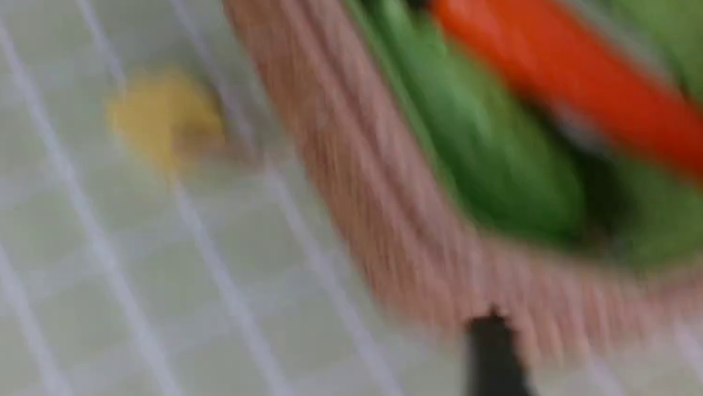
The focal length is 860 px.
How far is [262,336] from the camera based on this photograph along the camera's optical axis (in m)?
0.353

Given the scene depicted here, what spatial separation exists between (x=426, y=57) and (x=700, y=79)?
4.25 inches

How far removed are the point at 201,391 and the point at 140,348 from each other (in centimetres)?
3.1

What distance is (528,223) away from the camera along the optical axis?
28.5 centimetres

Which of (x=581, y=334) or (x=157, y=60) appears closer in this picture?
(x=581, y=334)

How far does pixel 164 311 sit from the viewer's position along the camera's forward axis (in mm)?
354

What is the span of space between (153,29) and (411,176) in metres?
0.208

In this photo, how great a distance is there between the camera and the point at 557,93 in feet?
0.971

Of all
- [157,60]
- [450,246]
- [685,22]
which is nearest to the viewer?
[450,246]

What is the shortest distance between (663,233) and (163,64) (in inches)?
8.90

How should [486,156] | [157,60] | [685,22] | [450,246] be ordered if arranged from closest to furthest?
[450,246] → [486,156] → [685,22] → [157,60]

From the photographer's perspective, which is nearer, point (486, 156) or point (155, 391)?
point (486, 156)

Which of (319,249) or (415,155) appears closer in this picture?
(415,155)

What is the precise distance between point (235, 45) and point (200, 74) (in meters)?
0.021

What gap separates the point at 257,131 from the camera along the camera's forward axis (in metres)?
0.381

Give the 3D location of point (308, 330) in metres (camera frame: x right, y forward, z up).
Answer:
(-0.018, 0.355, -0.055)

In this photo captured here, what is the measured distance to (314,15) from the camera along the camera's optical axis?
10.06 inches

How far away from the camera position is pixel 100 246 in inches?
14.23

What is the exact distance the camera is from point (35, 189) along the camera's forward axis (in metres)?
0.368

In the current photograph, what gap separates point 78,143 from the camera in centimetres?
37.6

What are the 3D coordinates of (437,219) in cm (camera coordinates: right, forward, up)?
(2.3, 23.4, -0.6)

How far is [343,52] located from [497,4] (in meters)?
0.075

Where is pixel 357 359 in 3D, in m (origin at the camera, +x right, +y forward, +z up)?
(0.002, 0.353, -0.066)
